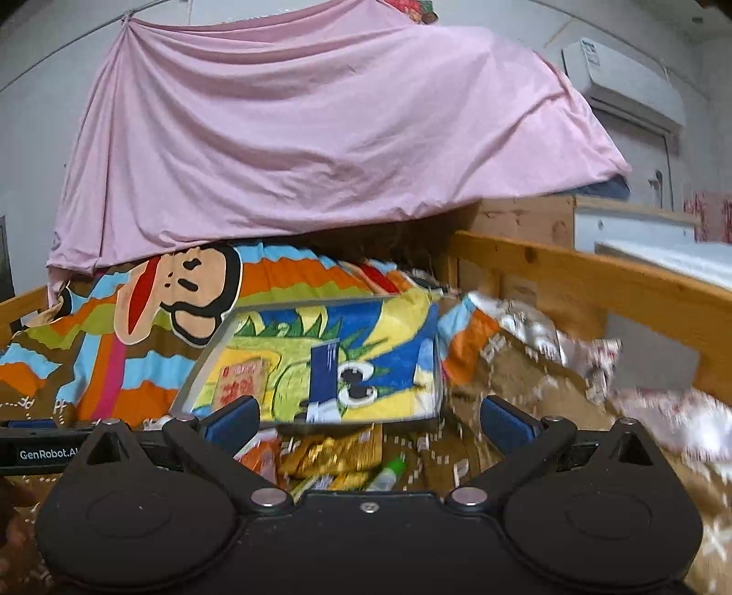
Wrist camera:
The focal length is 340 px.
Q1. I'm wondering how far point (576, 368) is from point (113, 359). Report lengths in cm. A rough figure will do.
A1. 69

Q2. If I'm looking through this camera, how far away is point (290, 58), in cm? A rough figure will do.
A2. 65

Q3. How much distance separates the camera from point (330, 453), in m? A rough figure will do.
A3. 0.32

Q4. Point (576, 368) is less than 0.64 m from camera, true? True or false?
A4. true

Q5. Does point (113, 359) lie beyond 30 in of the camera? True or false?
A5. false

